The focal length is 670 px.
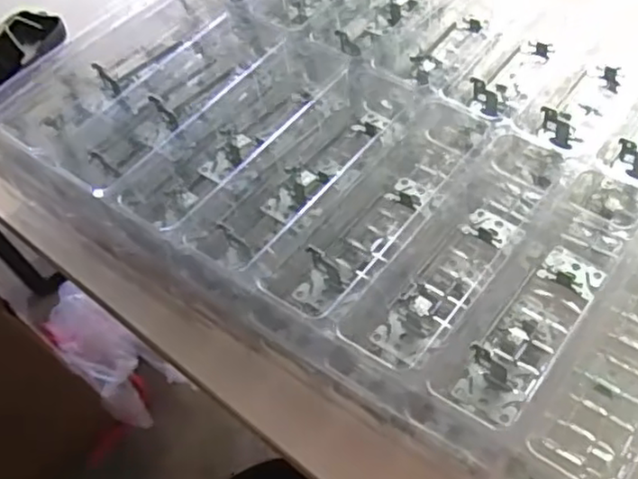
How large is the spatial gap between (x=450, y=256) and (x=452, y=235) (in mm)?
14

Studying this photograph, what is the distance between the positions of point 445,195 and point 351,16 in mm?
178

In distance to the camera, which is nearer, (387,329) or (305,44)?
(387,329)

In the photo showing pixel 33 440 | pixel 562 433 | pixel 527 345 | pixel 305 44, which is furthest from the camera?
pixel 33 440

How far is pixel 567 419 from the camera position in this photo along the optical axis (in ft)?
0.98

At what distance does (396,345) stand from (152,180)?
0.623 ft

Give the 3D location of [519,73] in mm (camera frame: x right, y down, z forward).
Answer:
(145, -118, 468)

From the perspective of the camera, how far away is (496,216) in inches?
14.96

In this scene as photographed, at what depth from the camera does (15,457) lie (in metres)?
1.24

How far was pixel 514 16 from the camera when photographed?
496mm

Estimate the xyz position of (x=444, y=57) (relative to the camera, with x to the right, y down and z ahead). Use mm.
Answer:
(93, -131, 481)

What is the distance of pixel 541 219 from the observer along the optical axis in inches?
14.72

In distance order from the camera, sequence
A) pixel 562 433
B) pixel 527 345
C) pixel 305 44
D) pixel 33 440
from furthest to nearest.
pixel 33 440 > pixel 305 44 > pixel 527 345 > pixel 562 433

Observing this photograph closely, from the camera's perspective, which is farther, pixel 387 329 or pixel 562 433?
pixel 387 329

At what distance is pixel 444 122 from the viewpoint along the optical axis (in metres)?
0.44

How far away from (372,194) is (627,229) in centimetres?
15.1

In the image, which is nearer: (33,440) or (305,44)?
(305,44)

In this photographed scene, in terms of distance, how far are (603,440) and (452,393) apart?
0.07 meters

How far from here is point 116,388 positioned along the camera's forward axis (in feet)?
3.94

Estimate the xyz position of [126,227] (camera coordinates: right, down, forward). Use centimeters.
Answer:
(-10.3, -0.6, 39.8)

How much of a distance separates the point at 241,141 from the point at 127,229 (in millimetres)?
83

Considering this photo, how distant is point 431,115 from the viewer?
438mm

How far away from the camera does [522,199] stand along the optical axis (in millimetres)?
388
